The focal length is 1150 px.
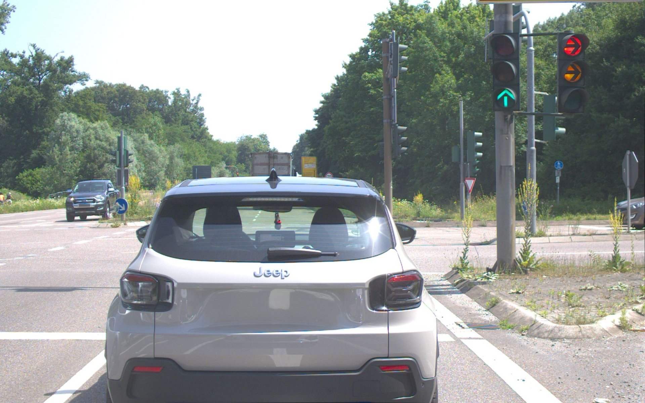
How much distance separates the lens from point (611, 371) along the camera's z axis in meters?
9.32

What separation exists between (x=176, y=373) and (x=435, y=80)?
65507 millimetres

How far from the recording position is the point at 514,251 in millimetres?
24263

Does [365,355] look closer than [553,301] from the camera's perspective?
Yes

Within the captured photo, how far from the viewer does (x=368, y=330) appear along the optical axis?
18.3 ft

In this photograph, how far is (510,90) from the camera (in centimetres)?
6470

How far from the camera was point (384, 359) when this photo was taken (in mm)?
5576

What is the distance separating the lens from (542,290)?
1474 cm

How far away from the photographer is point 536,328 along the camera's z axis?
11.5 m

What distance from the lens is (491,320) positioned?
12.9 meters

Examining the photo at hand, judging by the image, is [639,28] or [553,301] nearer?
[553,301]

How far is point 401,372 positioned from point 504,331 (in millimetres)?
6545

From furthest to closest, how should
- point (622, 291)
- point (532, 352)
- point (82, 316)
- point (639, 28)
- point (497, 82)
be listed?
point (497, 82) > point (639, 28) > point (622, 291) > point (82, 316) > point (532, 352)

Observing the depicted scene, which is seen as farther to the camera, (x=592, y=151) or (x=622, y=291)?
(x=592, y=151)

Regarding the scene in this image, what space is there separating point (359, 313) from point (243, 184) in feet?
5.00

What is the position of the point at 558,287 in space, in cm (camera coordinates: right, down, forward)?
(313, 118, 1512)

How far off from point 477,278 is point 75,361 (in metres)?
7.93

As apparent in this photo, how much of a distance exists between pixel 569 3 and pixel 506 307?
5.22 m

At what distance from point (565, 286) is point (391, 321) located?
32.4 ft

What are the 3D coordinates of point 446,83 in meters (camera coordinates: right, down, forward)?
(7.47, -6.74, 68.37)

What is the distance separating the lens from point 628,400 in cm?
808

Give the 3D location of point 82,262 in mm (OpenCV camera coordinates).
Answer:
(-4401, 1197, 21257)

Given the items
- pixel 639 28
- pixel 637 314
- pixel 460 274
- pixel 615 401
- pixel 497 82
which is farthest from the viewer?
pixel 497 82
